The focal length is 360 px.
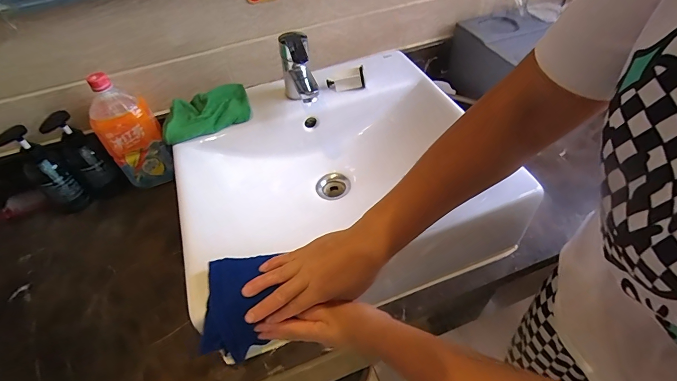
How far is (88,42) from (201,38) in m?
0.174

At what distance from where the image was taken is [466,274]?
1.750 ft

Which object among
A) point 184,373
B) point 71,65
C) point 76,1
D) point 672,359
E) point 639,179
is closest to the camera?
point 639,179

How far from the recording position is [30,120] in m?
0.660

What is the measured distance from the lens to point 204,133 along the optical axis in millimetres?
604

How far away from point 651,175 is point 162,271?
24.37 inches

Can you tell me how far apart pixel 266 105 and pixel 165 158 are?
0.230 metres

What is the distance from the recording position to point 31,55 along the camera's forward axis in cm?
58.9

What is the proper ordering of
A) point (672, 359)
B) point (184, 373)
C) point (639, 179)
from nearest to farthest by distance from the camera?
point (639, 179) < point (672, 359) < point (184, 373)

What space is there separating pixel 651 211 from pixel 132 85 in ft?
2.437

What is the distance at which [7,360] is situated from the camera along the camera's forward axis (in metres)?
0.510

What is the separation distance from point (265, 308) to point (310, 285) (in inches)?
2.27

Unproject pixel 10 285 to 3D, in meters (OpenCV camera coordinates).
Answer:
(-0.539, 0.157, 0.601)

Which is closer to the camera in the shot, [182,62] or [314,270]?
[314,270]

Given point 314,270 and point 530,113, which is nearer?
point 530,113

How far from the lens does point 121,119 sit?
2.015 feet

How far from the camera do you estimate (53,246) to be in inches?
25.74

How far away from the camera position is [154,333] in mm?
515

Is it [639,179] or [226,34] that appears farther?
[226,34]

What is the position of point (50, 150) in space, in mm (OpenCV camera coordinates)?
(-507, -69, 650)

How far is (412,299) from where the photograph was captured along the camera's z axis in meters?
0.516

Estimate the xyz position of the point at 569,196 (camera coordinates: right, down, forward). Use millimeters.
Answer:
(389, 11, 605)

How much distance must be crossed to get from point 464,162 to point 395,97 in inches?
13.53
